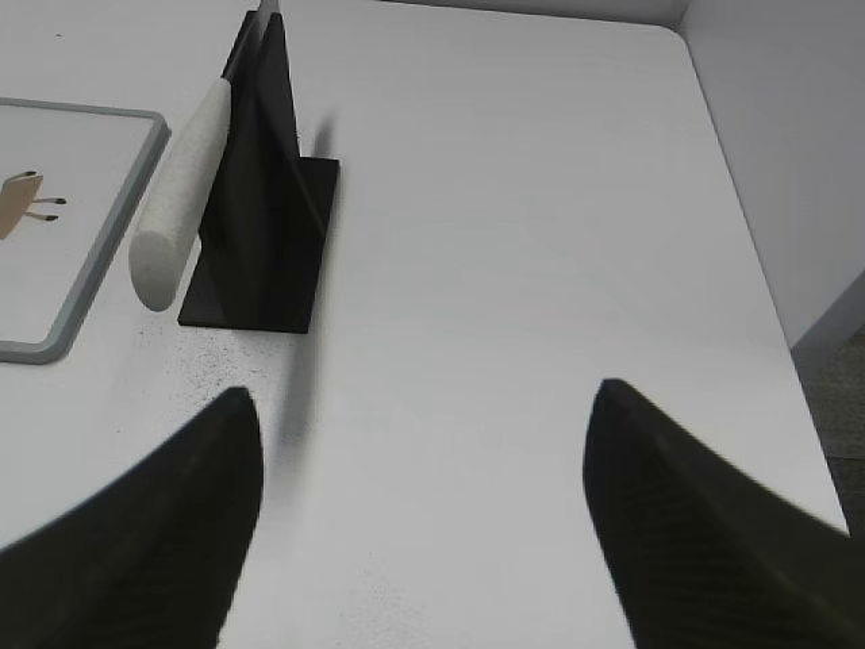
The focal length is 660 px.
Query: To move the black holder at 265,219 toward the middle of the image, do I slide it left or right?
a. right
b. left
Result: a
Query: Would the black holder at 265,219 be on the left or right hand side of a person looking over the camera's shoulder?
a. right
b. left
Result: b
